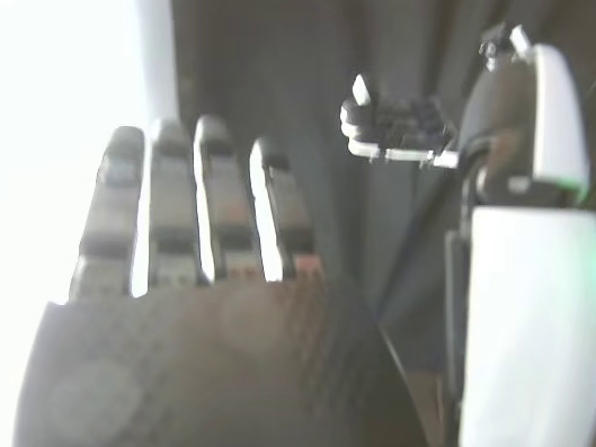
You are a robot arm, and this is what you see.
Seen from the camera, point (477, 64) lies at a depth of 73.8 cm.
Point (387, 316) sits 101.9 cm from the camera.
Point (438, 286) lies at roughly 94.7 cm from the camera.
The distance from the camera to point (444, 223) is 87.9 cm.
